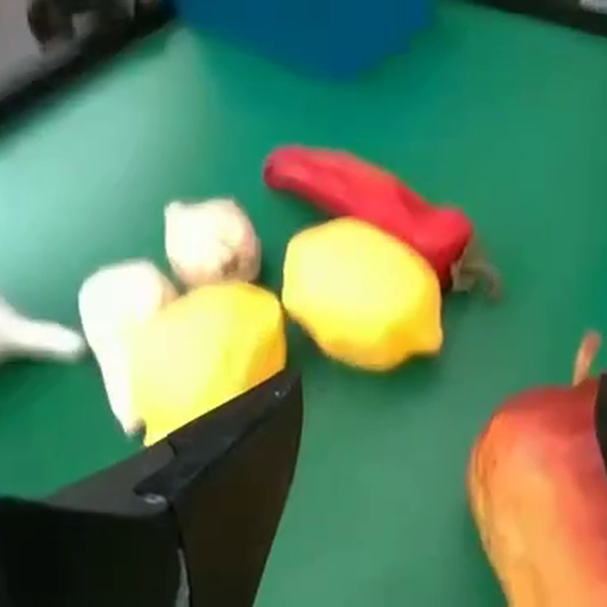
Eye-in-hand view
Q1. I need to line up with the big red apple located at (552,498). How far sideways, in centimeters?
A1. right by 3.0 cm

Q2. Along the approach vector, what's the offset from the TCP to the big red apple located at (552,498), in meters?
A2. 0.012 m

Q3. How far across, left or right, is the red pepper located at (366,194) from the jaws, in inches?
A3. left by 0.8 in

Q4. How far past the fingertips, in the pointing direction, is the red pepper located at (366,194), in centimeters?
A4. 15.4 cm

